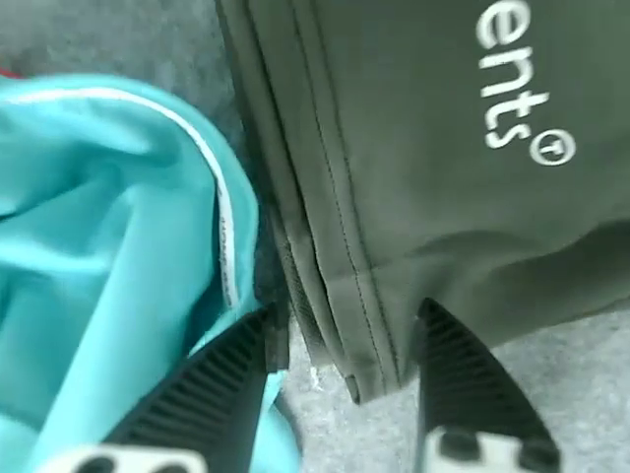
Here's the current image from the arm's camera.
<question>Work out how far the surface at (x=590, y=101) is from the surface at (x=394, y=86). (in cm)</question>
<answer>6.5 centimeters</answer>
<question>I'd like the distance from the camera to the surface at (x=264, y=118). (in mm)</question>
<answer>139 millimeters</answer>
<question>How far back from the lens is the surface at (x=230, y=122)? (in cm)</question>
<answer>14.1 centimeters</answer>
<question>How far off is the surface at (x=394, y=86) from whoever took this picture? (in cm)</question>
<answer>13.7 centimeters</answer>
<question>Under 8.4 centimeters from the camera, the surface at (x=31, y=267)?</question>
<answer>No</answer>
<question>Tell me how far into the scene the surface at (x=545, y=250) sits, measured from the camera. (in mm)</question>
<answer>165 millimeters</answer>
